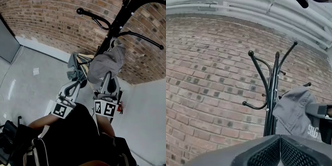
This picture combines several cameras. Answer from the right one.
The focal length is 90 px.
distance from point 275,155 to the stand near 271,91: 326 millimeters
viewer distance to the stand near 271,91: 391 millimeters
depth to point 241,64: 793 millimeters
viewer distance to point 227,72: 746 millimeters
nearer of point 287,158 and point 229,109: point 287,158
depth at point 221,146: 499 millimeters
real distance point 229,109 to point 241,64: 393 millimeters
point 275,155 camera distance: 77 millimeters
